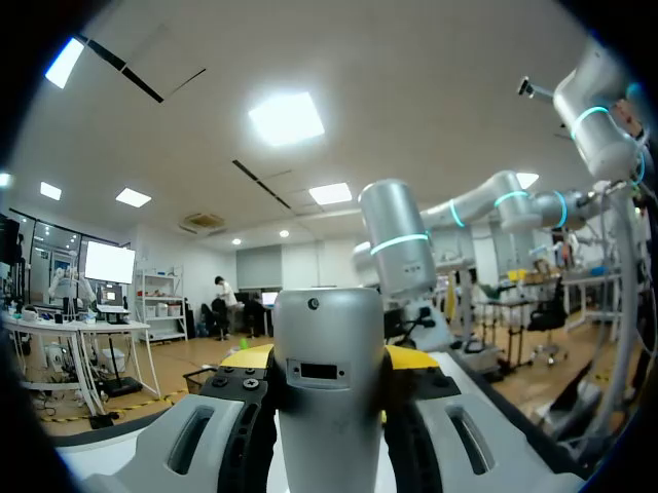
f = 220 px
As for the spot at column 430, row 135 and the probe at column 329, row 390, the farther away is the spot at column 430, row 135.
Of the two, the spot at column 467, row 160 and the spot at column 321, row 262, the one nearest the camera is the spot at column 467, row 160.
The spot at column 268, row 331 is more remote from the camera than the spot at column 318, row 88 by 343 cm.
